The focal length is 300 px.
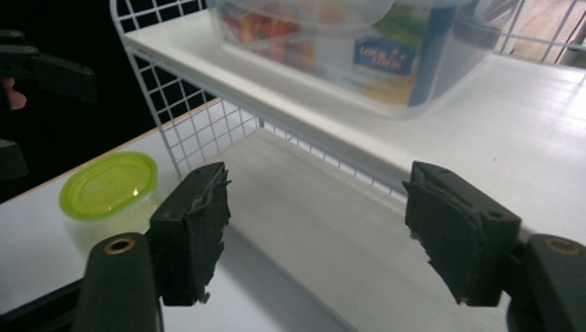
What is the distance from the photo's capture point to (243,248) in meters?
0.34

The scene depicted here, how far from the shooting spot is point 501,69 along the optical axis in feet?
0.63

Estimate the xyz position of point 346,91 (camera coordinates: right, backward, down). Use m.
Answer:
(0.031, -0.171, -0.042)

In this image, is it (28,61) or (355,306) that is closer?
(28,61)

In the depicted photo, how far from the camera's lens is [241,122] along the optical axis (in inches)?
18.12

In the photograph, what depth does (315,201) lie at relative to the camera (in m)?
0.36

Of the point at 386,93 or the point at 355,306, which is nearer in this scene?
the point at 386,93

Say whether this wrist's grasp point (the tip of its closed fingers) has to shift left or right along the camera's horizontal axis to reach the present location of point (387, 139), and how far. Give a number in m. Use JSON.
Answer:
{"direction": "right", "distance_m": 0.037}

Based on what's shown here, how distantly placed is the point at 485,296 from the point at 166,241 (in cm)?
8.0

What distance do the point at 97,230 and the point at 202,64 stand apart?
0.27m

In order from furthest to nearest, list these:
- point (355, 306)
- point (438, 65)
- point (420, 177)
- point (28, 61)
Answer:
point (355, 306), point (28, 61), point (438, 65), point (420, 177)

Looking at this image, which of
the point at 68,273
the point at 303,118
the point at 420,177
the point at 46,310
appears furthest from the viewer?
the point at 68,273

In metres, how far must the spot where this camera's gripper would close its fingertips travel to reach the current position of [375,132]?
0.05

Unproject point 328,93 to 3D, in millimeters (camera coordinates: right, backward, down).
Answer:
(21, -178, -43)

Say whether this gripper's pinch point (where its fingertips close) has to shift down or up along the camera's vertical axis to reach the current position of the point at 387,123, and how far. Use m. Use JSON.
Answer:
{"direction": "up", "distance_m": 0.028}

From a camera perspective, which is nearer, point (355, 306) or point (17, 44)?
point (17, 44)

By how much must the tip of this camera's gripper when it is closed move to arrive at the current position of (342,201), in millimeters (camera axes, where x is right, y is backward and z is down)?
(50, -247, 36)

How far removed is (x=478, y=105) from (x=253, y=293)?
0.25 metres

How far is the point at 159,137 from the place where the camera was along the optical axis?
1.647ft

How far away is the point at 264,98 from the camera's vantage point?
0.585 ft

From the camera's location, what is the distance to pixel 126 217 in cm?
37.6

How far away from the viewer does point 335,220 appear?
1.112ft

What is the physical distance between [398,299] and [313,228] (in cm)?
10.9

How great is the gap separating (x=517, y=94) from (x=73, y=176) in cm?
43.0

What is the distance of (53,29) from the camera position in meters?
0.80

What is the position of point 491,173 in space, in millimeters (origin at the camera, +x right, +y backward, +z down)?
(83, -125, 3)

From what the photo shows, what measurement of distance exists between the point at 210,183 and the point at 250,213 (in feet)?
0.89
